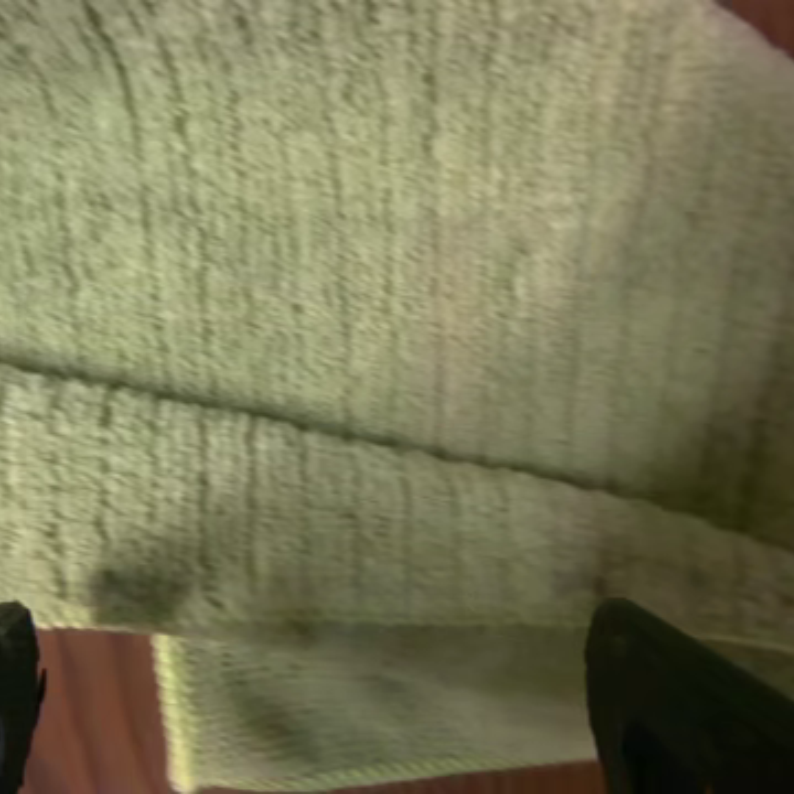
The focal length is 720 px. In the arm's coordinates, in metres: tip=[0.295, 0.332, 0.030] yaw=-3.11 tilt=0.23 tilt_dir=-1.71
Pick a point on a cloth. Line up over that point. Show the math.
Cloth: at (305, 334)
Where the gripper would land: (296, 579)
Error right in the image: about 0.002 m
Error up in the image: about 0.038 m
Image right, in the arm's axes = (cos(yaw), sin(yaw)) = (cos(-3.11), sin(-3.11)) = (-1.000, -0.032)
Image up, in the arm's axes = (-sin(yaw), cos(yaw)) = (0.032, -1.000)
Move = error right * image right + error up * image up = 0.002 * (-1.000, -0.032) + 0.038 * (0.032, -1.000) = (-0.001, -0.038) m
New position = tip + move = (0.295, 0.332) + (-0.001, -0.038) = (0.294, 0.294) m
Length of the move = sqrt((-0.001)^2 + (-0.038)^2) = 0.038 m
Lined up before the move (within 0.02 m)? 0.038 >= 0.02, so no
